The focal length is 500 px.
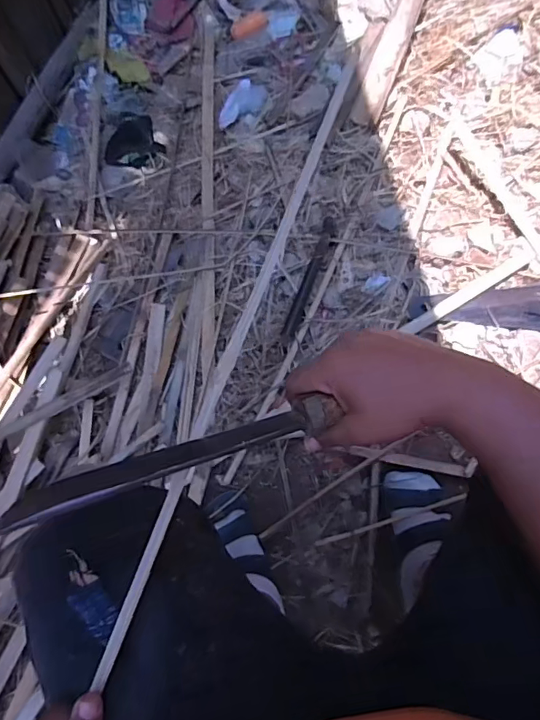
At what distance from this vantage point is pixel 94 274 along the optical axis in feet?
3.014

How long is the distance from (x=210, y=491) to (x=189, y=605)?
1.357ft

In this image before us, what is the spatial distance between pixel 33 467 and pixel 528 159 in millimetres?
1006

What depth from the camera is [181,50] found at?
3.609 ft

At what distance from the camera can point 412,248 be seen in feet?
2.955

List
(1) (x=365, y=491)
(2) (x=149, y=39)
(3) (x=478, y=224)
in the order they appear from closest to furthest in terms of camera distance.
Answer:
(1) (x=365, y=491), (3) (x=478, y=224), (2) (x=149, y=39)

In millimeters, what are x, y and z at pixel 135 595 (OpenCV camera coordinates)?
(-99, 177, 363)

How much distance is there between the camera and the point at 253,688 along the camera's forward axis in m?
0.406

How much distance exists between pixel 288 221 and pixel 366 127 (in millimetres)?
257

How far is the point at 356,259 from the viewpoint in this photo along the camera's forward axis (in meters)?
0.911

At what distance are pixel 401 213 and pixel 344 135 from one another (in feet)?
0.657

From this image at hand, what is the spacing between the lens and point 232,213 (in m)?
0.952

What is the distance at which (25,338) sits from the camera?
84.1 cm

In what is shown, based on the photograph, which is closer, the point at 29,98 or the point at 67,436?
the point at 67,436

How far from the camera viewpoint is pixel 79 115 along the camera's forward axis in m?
1.104

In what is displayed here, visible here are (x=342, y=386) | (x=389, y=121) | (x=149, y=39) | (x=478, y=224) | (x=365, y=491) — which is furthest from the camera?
(x=149, y=39)

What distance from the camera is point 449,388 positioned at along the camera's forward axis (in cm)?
33.0

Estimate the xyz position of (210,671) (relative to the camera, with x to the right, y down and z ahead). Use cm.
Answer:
(-4.8, 25.4, 38.6)

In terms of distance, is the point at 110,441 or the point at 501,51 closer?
the point at 110,441

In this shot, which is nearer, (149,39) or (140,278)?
(140,278)

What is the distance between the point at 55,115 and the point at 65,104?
0.038 meters

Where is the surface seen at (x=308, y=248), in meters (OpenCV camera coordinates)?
(0.073, -0.196, 0.913)

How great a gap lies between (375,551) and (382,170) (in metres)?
0.688
